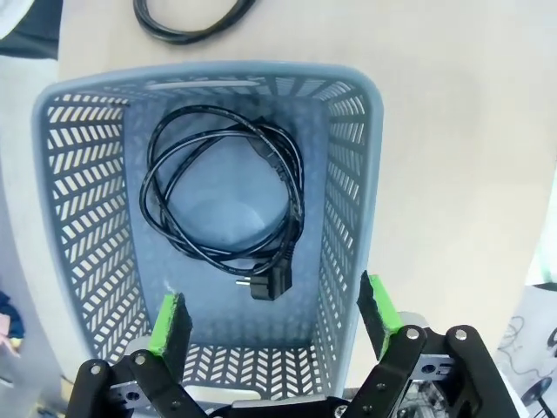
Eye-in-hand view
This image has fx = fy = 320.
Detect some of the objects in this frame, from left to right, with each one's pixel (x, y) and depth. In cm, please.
blue plastic basket: [91, 134]; 23.0 cm
black power cable: [156, 30]; 24.6 cm
black power cable: [271, 258]; 30.7 cm

